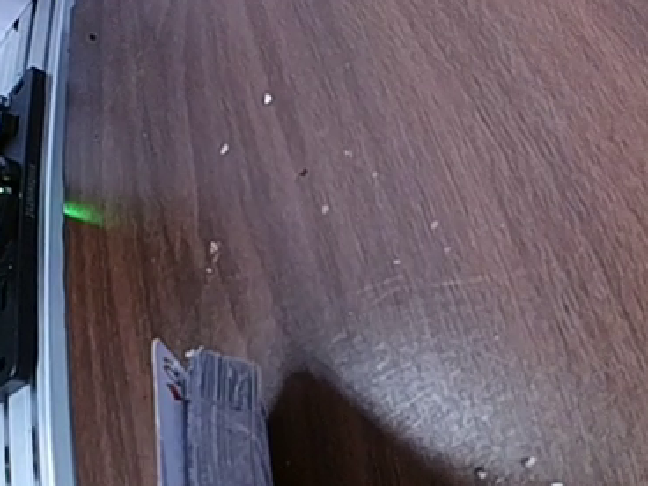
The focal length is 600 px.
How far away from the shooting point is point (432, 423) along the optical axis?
124mm

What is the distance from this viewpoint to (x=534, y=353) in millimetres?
116

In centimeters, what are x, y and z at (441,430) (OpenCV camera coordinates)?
(2.6, 3.9, 12.2)

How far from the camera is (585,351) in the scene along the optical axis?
10.9 cm

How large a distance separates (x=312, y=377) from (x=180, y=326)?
0.185ft

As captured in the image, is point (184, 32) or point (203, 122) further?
point (184, 32)

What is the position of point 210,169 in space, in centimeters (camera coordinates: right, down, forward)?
(-3.7, -2.5, 19.6)

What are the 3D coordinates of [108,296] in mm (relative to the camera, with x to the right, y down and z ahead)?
(-81, 19, 214)

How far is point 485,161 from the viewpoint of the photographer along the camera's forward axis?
0.136m

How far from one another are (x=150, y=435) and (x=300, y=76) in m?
0.123

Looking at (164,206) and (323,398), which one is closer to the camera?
(323,398)

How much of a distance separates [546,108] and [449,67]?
30 mm

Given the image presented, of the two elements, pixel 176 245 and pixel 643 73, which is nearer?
pixel 643 73

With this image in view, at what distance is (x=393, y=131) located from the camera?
0.155 m

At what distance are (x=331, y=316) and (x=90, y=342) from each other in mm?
113

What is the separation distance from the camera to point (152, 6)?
26.5 centimetres

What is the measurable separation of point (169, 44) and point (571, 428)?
21.4 cm

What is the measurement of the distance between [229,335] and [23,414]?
127mm

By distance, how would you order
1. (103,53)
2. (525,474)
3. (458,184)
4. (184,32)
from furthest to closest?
(103,53)
(184,32)
(458,184)
(525,474)

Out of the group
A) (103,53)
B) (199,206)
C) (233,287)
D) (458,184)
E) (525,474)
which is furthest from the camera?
(103,53)

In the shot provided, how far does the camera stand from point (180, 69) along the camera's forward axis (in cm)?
22.9

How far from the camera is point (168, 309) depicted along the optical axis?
0.190m

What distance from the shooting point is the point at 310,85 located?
17.9cm
